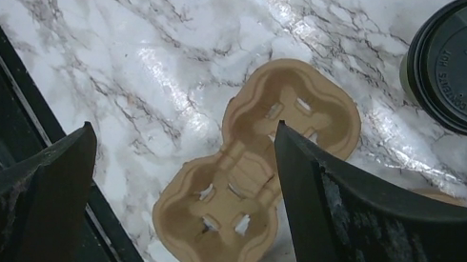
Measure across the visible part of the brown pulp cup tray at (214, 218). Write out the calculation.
Actual size ≈ 21.1 cm
Edge pixels: (178, 258), (329, 81)
Apparent size = √((329 - 178)² + (258 - 81)²) = 233 px
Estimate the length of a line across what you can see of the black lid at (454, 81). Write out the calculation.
Actual size ≈ 8.0 cm
Edge pixels: (454, 1), (454, 131)
Apparent size = 131 - 1 = 130 px
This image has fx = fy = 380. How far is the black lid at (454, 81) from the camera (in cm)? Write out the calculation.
Depth = focal length × actual size / apparent size = 380 × 8.0 / 130 = 23.4 cm
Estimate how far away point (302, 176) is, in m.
0.111
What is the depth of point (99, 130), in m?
0.426
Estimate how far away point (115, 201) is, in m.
0.418
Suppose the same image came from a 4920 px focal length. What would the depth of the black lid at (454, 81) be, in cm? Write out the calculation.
Depth = focal length × actual size / apparent size = 4920 × 8.0 / 130 = 302.8 cm
